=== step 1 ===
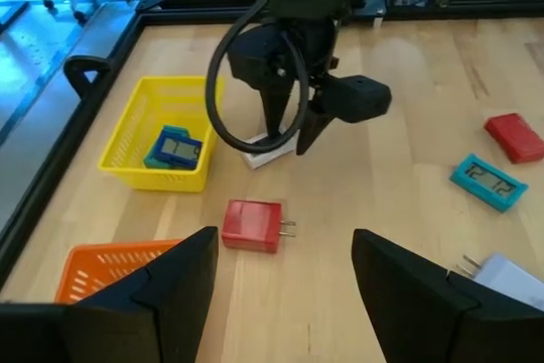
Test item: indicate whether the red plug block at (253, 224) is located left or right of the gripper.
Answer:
Left
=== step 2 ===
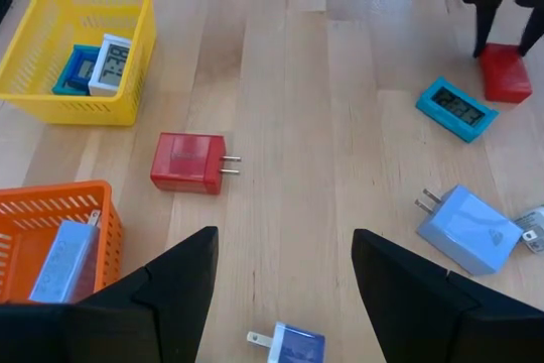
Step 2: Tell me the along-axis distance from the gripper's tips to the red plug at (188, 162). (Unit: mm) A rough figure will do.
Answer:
Approximately 163 mm
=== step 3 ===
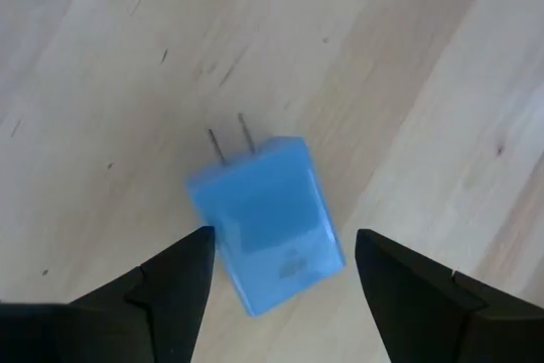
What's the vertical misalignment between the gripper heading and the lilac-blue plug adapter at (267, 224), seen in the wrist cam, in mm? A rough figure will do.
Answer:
Up 3 mm
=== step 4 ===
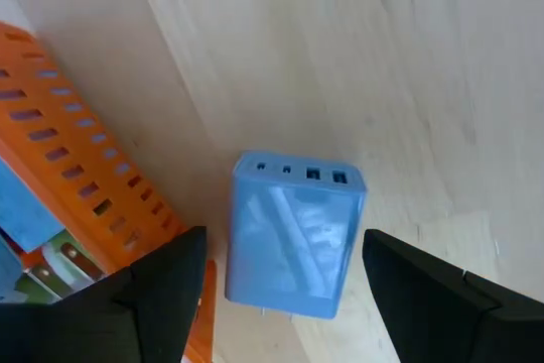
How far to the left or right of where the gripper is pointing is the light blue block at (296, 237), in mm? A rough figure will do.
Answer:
Right 5 mm
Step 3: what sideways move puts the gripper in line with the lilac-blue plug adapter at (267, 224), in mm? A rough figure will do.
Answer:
Left 5 mm
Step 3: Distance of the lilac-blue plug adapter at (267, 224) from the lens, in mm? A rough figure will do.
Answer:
Approximately 116 mm
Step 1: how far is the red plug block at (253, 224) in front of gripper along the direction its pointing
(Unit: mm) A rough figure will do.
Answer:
Approximately 193 mm
